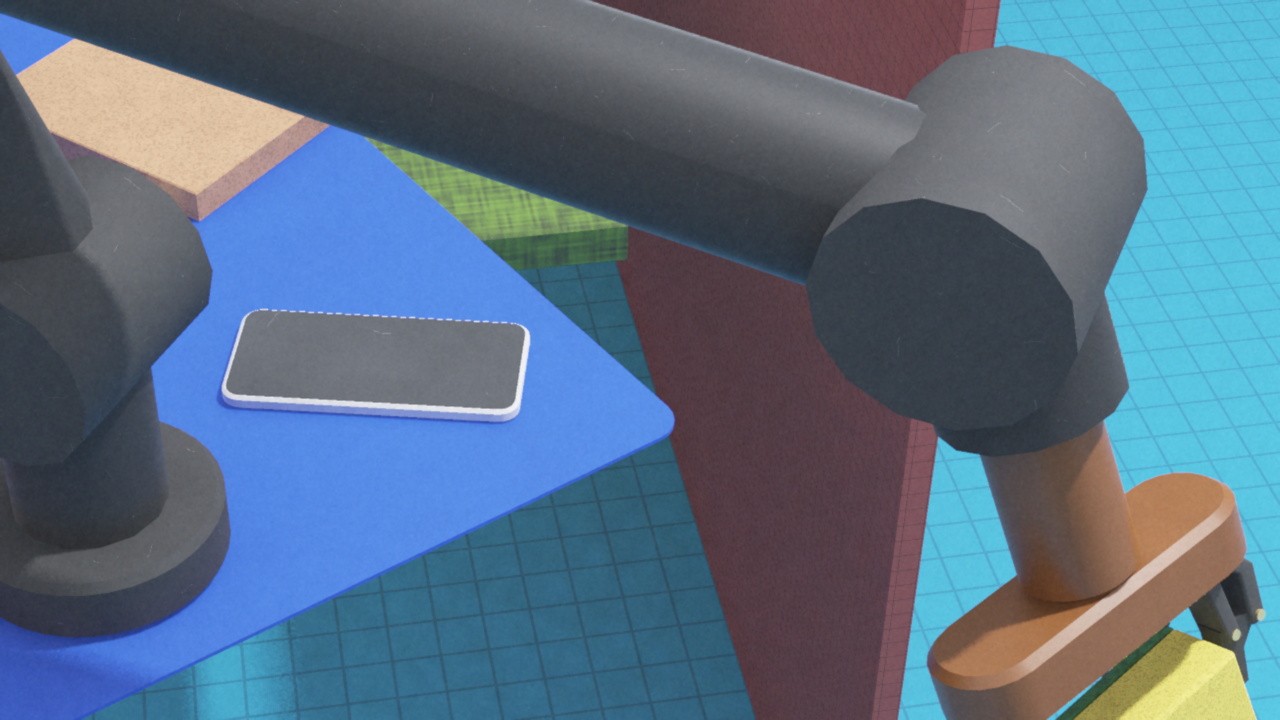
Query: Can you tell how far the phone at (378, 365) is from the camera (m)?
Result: Approx. 1.20 metres
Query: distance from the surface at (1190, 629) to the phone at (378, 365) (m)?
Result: Approx. 1.18 metres
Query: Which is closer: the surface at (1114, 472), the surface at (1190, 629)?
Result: The surface at (1114, 472)
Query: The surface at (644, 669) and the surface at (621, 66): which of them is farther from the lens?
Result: The surface at (644, 669)
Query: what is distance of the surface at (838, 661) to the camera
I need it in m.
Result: Approx. 1.72 metres
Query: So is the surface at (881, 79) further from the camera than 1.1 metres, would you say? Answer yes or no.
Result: Yes
